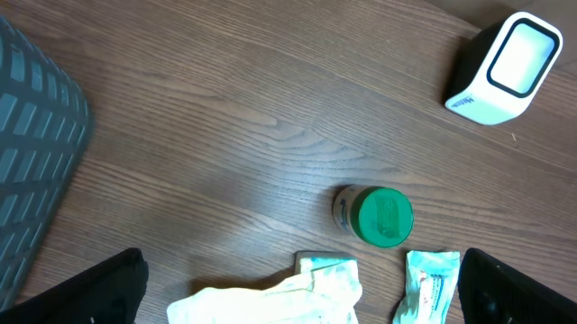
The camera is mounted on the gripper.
how much do we translate the arm in the plane normal to the approach direction to target the grey basket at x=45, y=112
Answer in a sentence.
It needs 18.7 cm to the left and 0.9 cm up.
Say the move that gets the fingers lined up with the white box-shaped scanner. Answer in a sentence.
The offset is 27.7 cm to the right and 3.3 cm up.
Along the gripper's pointing direction, would the white box-shaped scanner lie beyond a 61 cm advance? Return a boolean.
false
What's the forward offset of the grey basket from the fingertips along the tool axis? Tell me briefly.
Approximately 14.5 cm.
